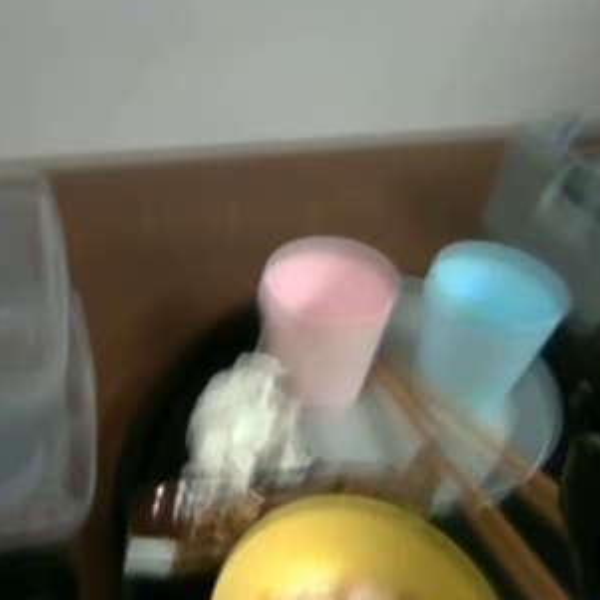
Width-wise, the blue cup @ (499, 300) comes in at 7.2 cm.
